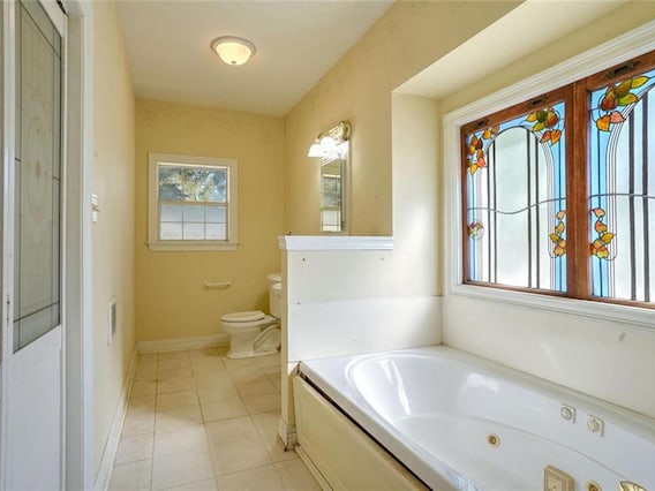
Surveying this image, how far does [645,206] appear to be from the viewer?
1464mm

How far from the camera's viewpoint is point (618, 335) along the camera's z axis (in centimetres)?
150

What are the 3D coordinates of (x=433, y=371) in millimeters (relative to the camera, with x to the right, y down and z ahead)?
(596, 715, 2075)

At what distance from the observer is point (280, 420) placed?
2182 mm

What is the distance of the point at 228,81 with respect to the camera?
3.27 metres

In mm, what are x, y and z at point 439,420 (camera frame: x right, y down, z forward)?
(584, 910, 1910)

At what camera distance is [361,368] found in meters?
1.97

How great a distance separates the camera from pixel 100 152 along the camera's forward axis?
165 centimetres

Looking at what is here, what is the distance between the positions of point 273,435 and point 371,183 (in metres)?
1.69

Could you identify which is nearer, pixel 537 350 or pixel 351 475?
pixel 351 475

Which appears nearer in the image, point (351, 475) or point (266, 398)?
point (351, 475)

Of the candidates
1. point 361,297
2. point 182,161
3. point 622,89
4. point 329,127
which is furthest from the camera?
point 182,161

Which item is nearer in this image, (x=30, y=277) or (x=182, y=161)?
(x=30, y=277)

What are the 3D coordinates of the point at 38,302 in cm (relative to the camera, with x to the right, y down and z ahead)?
(-88, 17, 109)

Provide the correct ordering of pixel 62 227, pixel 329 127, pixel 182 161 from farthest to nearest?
pixel 182 161, pixel 329 127, pixel 62 227

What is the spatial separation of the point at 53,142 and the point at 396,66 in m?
1.84

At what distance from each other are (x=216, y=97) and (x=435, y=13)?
2406 mm

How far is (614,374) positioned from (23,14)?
7.80 ft

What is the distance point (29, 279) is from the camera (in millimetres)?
1027

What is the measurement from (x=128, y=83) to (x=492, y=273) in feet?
10.1

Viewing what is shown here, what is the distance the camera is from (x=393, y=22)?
2242 mm

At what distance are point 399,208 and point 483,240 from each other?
1.76ft

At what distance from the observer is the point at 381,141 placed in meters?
2.38
